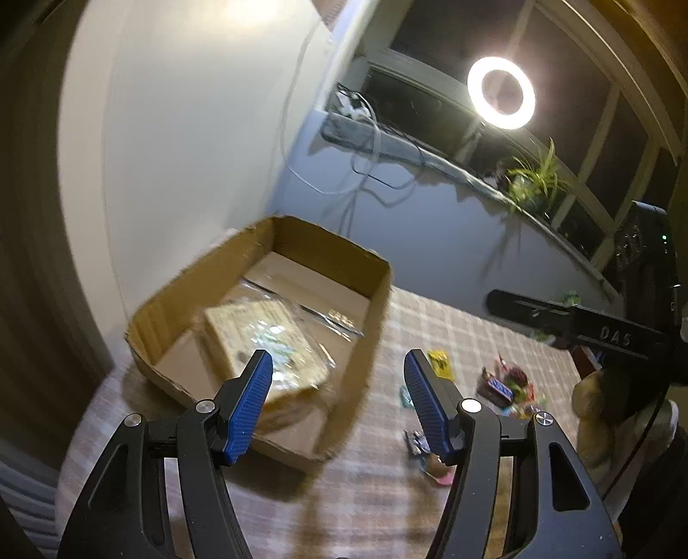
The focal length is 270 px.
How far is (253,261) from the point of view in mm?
318

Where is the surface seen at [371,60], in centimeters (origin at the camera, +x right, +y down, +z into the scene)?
(16.6, -115.6, 99.1)

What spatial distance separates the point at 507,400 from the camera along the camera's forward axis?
27.4 centimetres

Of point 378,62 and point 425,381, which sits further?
point 378,62

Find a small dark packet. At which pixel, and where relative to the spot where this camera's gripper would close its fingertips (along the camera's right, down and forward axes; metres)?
(417, 443), offset (0.072, 0.111, 0.075)

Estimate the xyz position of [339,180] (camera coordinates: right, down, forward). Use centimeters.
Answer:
(0.2, -29.0, 70.1)

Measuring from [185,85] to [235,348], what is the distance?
222 millimetres

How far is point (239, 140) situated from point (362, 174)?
1.459 feet

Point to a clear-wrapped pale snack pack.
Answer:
(262, 339)

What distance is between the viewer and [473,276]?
0.83 m

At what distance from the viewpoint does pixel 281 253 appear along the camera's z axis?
362 mm

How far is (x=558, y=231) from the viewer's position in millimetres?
1358

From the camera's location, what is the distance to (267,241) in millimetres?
339

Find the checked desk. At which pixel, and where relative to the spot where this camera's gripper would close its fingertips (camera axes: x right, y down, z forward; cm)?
(452, 310), offset (19.3, 0.9, 29.0)

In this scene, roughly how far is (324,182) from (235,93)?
494mm

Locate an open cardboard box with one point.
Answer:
(369,310)

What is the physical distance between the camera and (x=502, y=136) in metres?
1.13

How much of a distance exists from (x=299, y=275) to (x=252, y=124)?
23.1 cm

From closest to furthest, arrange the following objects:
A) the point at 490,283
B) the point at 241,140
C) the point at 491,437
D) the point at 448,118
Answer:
the point at 491,437 → the point at 241,140 → the point at 490,283 → the point at 448,118

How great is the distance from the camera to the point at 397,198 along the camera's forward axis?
0.71m

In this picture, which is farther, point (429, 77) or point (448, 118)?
point (448, 118)

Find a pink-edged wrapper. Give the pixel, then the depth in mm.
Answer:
(438,471), 182 mm

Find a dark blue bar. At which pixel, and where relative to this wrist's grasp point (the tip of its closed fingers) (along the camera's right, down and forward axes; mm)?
[501,389], offset (214, 103, 151)
